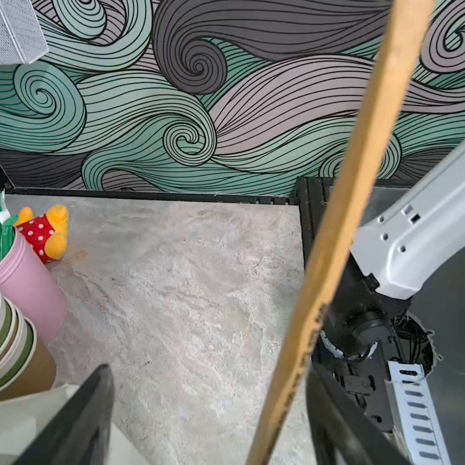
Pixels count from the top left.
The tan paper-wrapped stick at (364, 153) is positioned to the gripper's right.
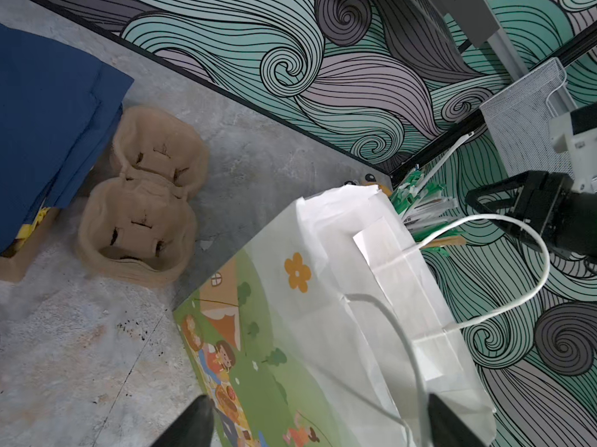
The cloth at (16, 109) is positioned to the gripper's left.
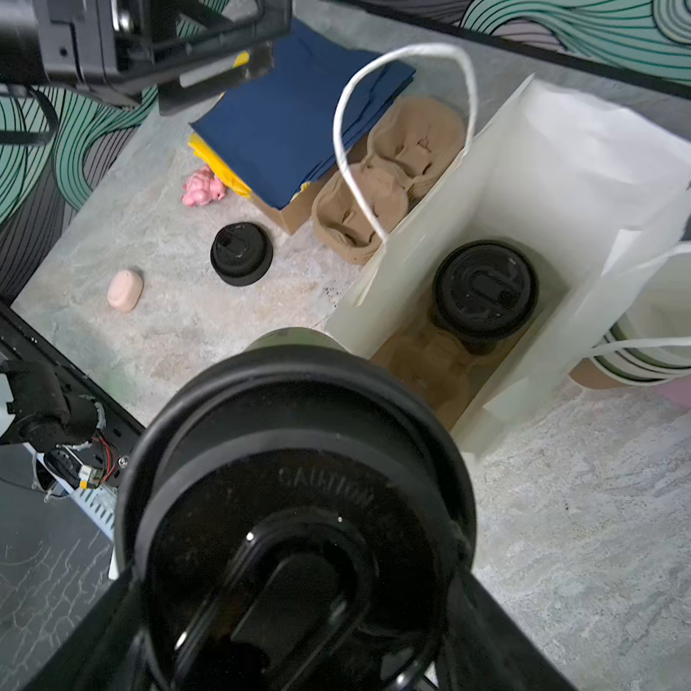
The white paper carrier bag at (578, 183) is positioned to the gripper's right.
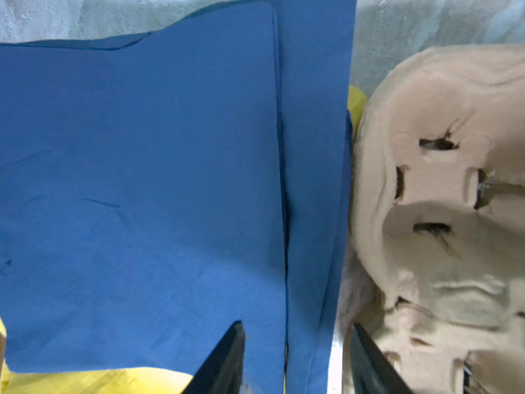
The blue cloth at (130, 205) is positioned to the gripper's left.
